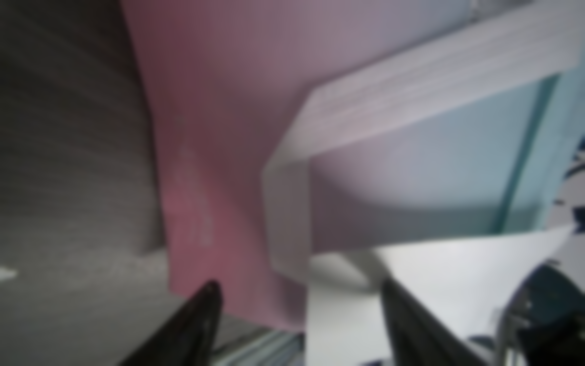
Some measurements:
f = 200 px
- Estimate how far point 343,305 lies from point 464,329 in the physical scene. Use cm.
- approx. 9.1 centimetres
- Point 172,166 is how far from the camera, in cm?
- approx. 14.4 centimetres
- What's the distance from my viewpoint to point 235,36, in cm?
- approx. 8.9 centimetres
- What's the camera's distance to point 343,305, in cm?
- approx. 10.3 centimetres
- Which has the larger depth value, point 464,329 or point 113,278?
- point 113,278
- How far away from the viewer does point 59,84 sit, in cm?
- approx. 11.6 centimetres
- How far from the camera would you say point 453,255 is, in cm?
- approx. 9.7 centimetres
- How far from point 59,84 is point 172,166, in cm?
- approx. 6.9 centimetres
